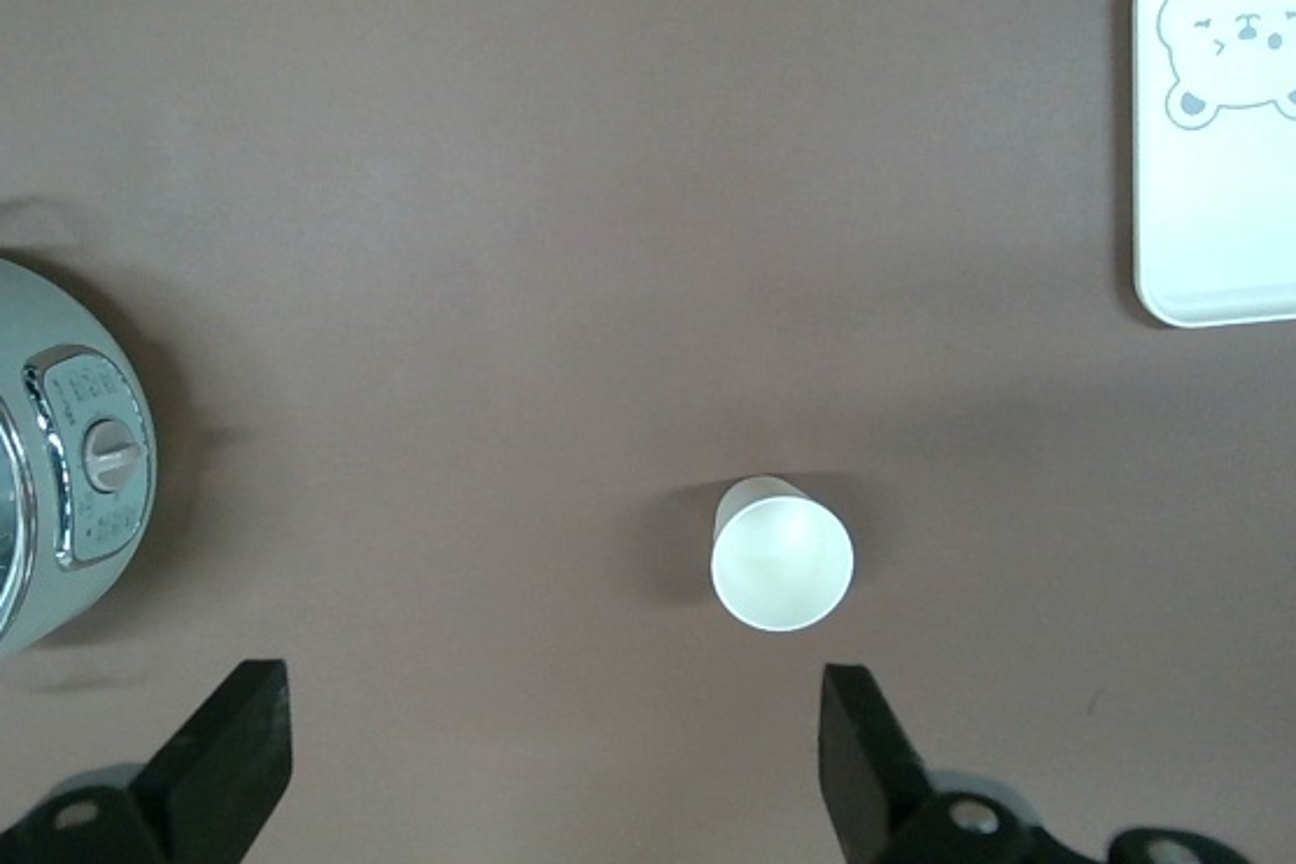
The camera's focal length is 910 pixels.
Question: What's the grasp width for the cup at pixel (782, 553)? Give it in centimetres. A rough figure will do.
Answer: 8 cm.

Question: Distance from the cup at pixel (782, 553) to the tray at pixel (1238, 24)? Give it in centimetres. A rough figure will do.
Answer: 41 cm.

